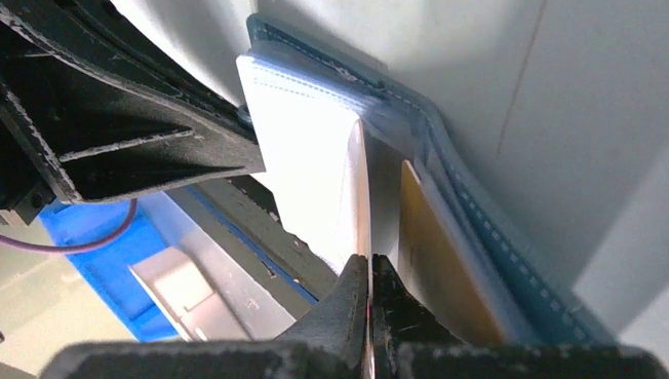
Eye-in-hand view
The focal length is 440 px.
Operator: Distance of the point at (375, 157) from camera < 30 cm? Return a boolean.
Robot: True
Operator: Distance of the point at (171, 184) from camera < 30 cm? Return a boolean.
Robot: True
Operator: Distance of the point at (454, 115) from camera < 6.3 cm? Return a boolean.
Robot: False
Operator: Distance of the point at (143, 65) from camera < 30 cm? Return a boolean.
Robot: True
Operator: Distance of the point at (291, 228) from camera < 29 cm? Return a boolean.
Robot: True
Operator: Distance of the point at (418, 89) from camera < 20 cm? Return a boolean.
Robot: True
